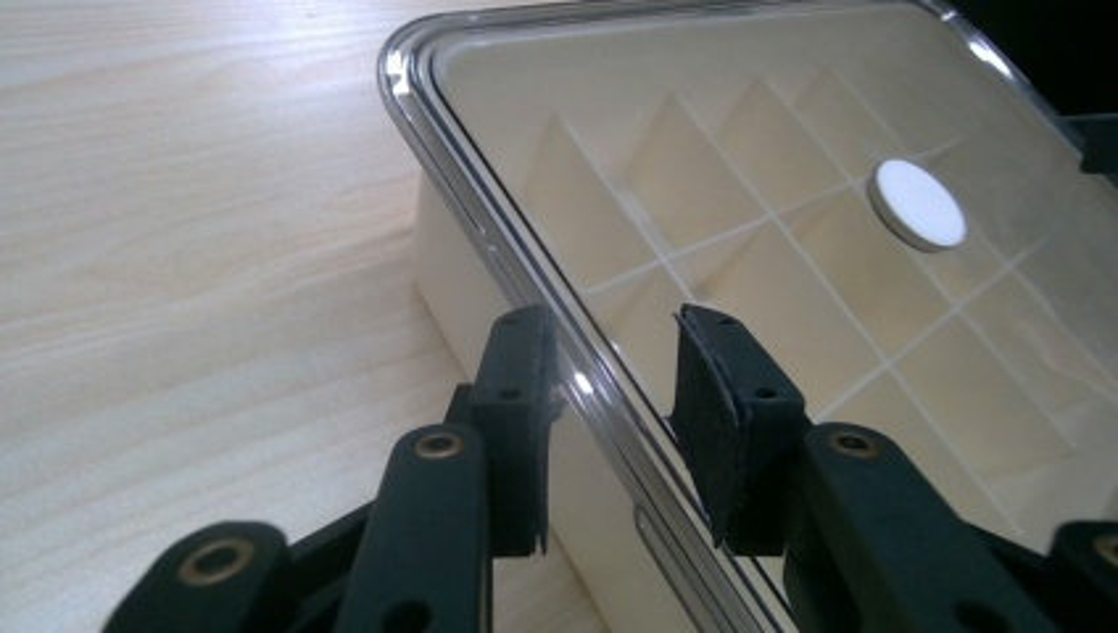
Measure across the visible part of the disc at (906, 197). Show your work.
Physical size ≈ 4.5 cm
Edge pixels: (875, 166), (953, 244)
Size in the image = √((953 − 875)² + (244 − 166)²) = 110 px
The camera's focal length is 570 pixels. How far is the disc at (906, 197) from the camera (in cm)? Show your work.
Distance = focal length × physical size / size in the image = 570 × 4.5 / 110 = 23.3 cm
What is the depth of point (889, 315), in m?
0.236
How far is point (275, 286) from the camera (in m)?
0.181
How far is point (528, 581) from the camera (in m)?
0.164
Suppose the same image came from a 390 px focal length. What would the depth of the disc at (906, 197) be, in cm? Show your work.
Distance = focal length × physical size / size in the image = 390 × 4.5 / 110 = 16.0 cm
